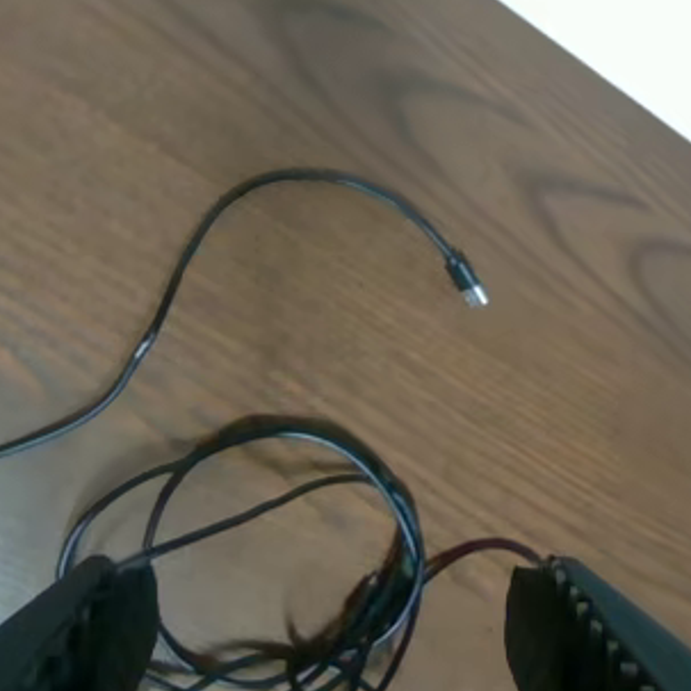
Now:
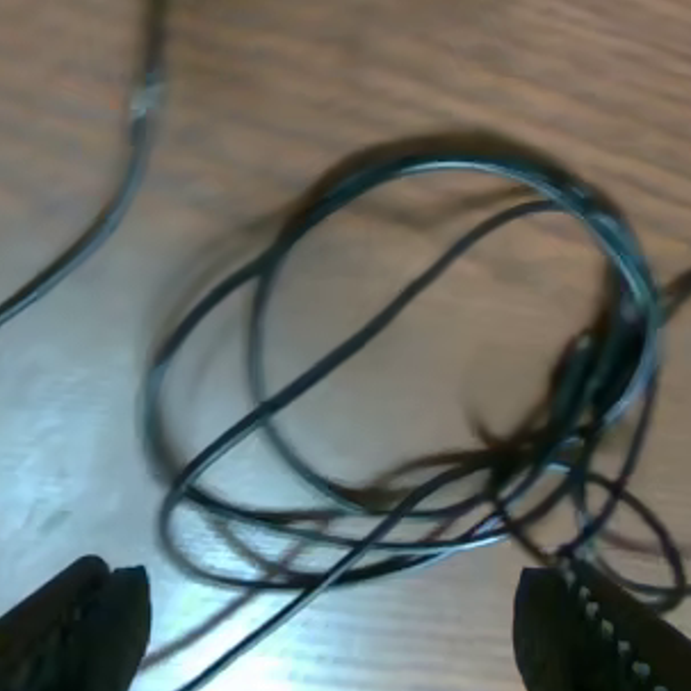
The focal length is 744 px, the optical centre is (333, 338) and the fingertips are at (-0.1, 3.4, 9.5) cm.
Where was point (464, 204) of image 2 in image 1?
[312, 465]
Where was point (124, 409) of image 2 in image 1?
[52, 543]
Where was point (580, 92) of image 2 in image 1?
[398, 418]
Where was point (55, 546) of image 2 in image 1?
out of view
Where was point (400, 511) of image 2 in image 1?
[217, 674]
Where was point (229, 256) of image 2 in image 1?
[156, 457]
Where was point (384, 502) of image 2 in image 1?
[208, 665]
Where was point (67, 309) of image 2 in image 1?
[42, 461]
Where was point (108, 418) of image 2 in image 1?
[36, 548]
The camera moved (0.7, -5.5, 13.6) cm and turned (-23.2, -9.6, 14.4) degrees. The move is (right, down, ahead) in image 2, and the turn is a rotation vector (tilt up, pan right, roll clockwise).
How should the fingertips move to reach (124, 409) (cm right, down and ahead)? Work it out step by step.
In image 1: (52, 543)
Lens distortion: small
Corrected for the turn = (52, 543) rotated by (23.2, 9.6, -14.4) degrees = (213, 280)
Disparity in y = 280 - 409 = -129 px
Pixels from centre = 280 - 338 = -58 px
Depth = (focal length * move down - pixels from centre * move ahead) / disparity = (744 * (-5.5) - (-58) * 13.6) / (-129) = (-4092 - (-788.8)) / (-129) = -3303.2 / (-129) = 25.6 cm
Right of the camera = (x - centre x) * depth / focal length = (124 - 333) * 25.6 / 744 = -7.2 cm
Down from the camera = (y - centre y) * depth / focal length = (409 - 338) * 25.6 / 744 = 2.4 cm
Offset = (right, down, depth) - fingertips = (-7.2, 2.4, 25.6) - (-0.1, 3.4, 9.5) = (-7.1, -1.0, 16.1) cm
Between the fingers? no
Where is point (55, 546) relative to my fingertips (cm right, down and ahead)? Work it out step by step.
In image 1: out of view, so can't triangulate
Depth by eye ~ 26.7 cm
Right of the camera = (x - centre x) * depth / focal length = (55 - 333) * 26.7 / 744 = -10.0 cm
Down from the camera = (y - centre y) * depth / focal length = (546 - 338) * 26.7 / 744 = 7.5 cm
Offset = (right, down, depth) - fingertips = (-10.0, 7.5, 26.7) - (-0.1, 3.4, 9.5) = (-9.9, 4.1, 17.2) cm
Between the fingers? no
